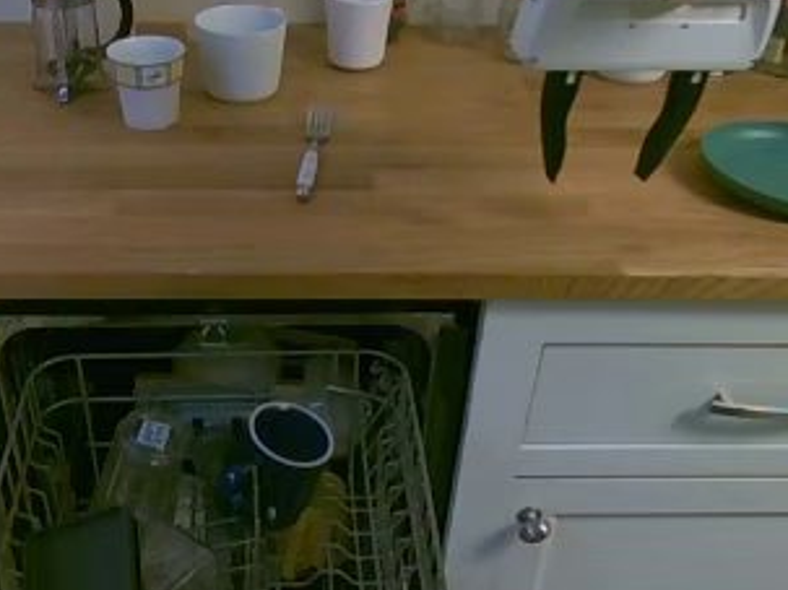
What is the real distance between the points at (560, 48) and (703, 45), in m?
0.12
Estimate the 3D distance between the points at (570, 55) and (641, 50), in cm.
5.6
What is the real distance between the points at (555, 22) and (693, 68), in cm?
13.4
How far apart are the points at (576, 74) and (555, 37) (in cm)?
4.2
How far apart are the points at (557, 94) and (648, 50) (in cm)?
7.1
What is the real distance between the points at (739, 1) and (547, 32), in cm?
15.0
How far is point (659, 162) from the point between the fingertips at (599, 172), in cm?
4.8
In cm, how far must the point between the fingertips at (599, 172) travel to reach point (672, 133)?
6.2
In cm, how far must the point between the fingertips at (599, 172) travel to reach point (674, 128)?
6.6
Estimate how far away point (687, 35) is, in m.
0.77
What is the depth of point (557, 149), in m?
0.82
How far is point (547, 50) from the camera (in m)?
0.76
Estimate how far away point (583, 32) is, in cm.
75.2
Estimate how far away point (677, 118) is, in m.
0.82
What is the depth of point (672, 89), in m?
0.81
